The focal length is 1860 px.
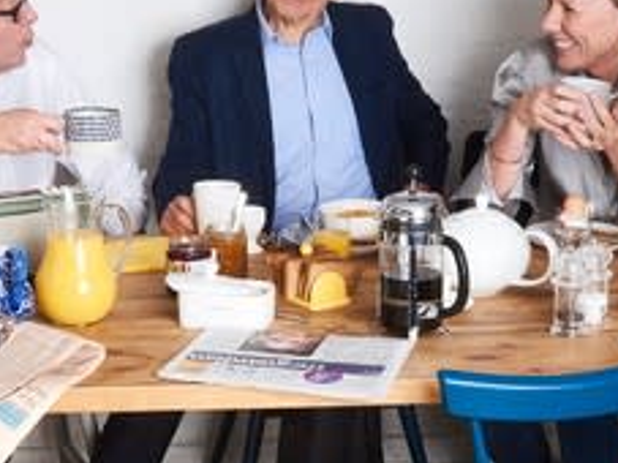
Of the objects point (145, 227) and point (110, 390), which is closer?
point (110, 390)

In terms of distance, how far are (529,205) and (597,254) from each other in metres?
0.84

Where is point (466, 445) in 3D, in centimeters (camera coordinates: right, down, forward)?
(34, 46, 397)

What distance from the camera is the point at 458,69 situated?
3793 mm

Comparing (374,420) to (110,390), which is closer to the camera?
(110,390)

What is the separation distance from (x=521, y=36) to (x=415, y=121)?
1.11ft

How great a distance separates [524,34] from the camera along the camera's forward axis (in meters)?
3.78

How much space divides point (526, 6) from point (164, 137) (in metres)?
0.78

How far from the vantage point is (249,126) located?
3.51 metres

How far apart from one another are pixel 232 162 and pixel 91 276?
3.69ft

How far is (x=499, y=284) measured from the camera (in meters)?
2.58

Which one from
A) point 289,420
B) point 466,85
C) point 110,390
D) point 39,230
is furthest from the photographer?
point 466,85

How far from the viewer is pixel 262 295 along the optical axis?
8.03ft

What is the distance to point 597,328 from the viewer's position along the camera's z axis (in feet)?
7.99

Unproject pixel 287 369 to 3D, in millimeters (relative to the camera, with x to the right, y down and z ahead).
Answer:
(-26, 166, 2249)

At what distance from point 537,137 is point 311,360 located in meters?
1.16

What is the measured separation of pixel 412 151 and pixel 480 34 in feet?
1.05

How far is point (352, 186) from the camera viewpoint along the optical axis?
358 centimetres

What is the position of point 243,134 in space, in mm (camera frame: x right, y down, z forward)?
(-123, -182, 3516)

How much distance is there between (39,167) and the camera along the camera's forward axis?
3.37 m

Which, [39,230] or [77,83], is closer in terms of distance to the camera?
[39,230]

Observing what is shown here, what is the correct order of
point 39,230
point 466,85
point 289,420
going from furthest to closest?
point 466,85, point 289,420, point 39,230

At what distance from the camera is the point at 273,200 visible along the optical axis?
11.7 feet
